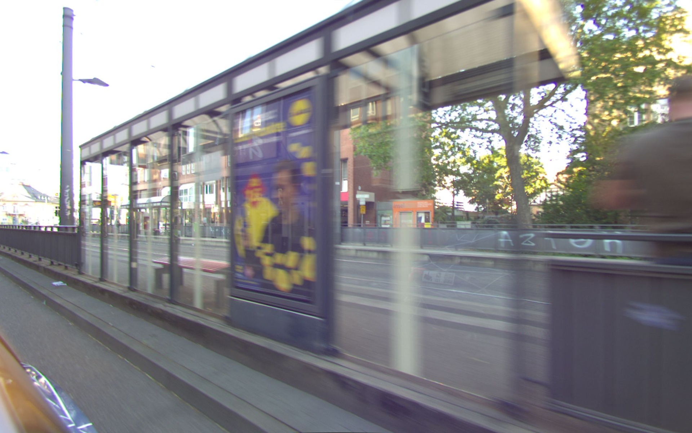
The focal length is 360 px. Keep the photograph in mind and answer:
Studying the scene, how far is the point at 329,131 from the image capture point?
8.94 feet

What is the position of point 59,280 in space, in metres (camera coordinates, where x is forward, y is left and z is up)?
(7.60, 5.95, -1.33)

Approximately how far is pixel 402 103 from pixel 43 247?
10763 mm

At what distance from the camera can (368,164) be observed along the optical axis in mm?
2435

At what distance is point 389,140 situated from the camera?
2.41m

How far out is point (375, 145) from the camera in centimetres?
253

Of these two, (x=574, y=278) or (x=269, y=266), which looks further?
(x=269, y=266)

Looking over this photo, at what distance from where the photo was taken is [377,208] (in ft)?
7.94

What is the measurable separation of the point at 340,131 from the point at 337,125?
57mm

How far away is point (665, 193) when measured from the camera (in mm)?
1571

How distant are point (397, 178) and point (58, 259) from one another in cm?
929

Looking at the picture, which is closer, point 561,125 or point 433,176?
point 433,176

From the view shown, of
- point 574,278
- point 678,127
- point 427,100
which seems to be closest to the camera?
point 678,127

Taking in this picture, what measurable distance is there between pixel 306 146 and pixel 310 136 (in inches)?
3.7

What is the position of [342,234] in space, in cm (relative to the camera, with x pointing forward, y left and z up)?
(275, -2, -14)

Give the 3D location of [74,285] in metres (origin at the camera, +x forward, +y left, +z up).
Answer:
(6.79, 5.02, -1.29)

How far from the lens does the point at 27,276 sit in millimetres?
8326

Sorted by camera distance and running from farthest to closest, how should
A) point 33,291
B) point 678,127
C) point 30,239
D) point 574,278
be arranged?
1. point 30,239
2. point 574,278
3. point 33,291
4. point 678,127

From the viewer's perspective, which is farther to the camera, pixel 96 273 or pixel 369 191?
pixel 96 273

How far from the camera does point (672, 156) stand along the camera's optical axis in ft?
4.88

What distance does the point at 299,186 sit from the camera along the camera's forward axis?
2948mm

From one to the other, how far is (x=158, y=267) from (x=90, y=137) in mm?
2934

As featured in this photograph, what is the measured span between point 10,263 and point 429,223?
13863 millimetres
